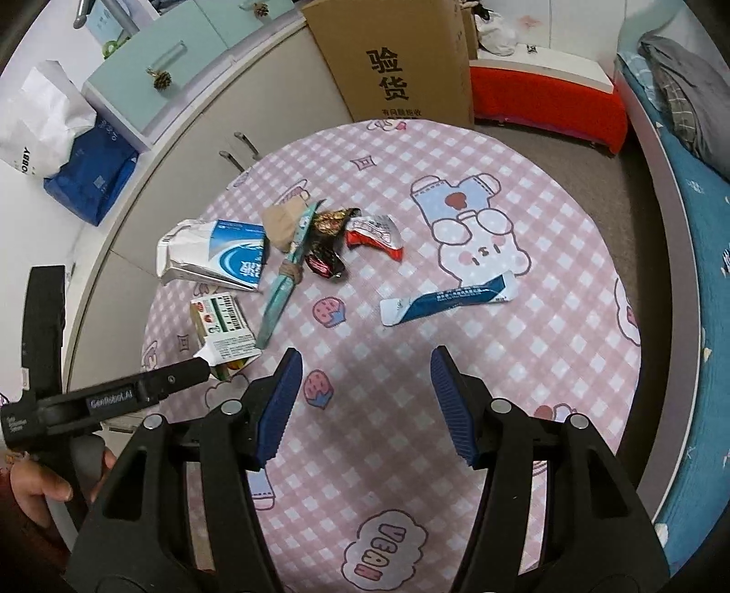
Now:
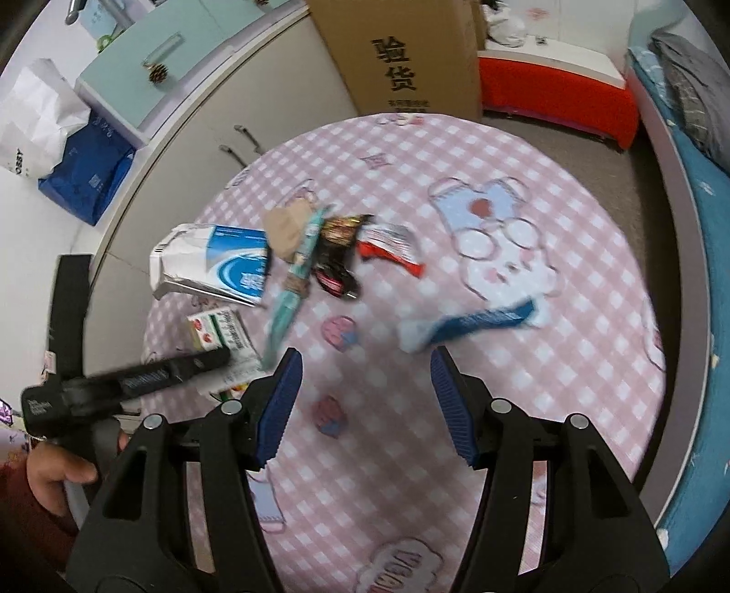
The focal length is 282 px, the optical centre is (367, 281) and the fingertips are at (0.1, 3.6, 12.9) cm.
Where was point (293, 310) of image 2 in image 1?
[287, 294]
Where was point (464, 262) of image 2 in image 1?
[441, 247]
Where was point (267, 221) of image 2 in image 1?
[265, 216]
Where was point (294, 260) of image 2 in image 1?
[288, 249]
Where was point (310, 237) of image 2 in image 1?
[304, 228]
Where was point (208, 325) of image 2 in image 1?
[209, 307]
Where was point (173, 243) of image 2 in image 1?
[179, 234]
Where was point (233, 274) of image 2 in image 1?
[233, 262]
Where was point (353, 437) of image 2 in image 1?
[339, 408]
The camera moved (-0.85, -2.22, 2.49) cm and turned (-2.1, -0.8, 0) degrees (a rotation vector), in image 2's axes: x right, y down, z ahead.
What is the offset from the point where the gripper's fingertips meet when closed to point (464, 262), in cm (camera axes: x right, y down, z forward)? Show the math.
Match in image 1: (441, 247)
Lens distortion: small
With the camera's turn undone = (441, 247) rotated by (2.1, 0.8, 0) degrees = (446, 236)
Parallax in y = 236 - 262 = -26 px
Pixels from centre = 236 - 281 = -45 px
Depth = (focal length * move down - pixels from centre * move ahead) / parallax = (282 * (-2.22) - (-45) * 2.49) / (-26) = (-626.04 - (-112.05)) / (-26) = -513.99 / (-26) = 19.8 cm
Right of the camera: about 7.1 cm
Down from the camera: about -1.4 cm
From the fingertips = (right, down, depth) - fingertips = (7.1, -1.4, 19.8) - (0.1, 3.6, 12.9) = (7.0, -5.0, 6.9) cm
Between the fingers? no
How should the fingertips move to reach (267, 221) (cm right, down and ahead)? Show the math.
Match in image 1: (265, 216)
Lens distortion: small
With the camera's turn undone = (265, 216) rotated by (2.1, 0.8, 0) degrees = (269, 205)
Parallax in y = 205 - 221 = -16 px
Pixels from centre = 205 - 281 = -76 px
Depth = (focal length * move down - pixels from centre * move ahead) / parallax = (282 * (-2.22) - (-76) * 2.49) / (-16) = (-626.04 - (-189.24)) / (-16) = -436.8 / (-16) = 27.3 cm
Right of the camera: about -10.2 cm
Down from the camera: about -6.1 cm
From the fingertips = (right, down, depth) - fingertips = (-10.2, -6.1, 27.3) - (0.1, 3.6, 12.9) = (-10.3, -9.7, 14.4) cm
Between the fingers? no
